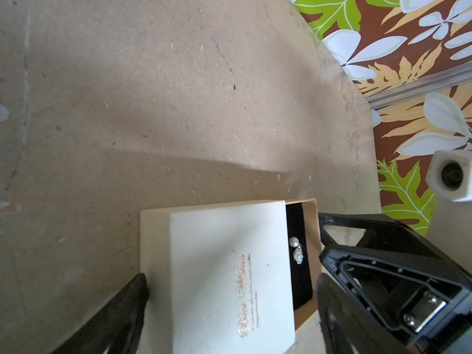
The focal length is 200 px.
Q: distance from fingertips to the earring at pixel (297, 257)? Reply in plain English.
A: roughly 9.6 cm
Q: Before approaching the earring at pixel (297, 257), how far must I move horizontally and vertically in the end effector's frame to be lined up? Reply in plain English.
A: It's 5.4 cm right and 5.1 cm down.
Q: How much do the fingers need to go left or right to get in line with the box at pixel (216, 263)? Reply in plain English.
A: That's 0.9 cm left.
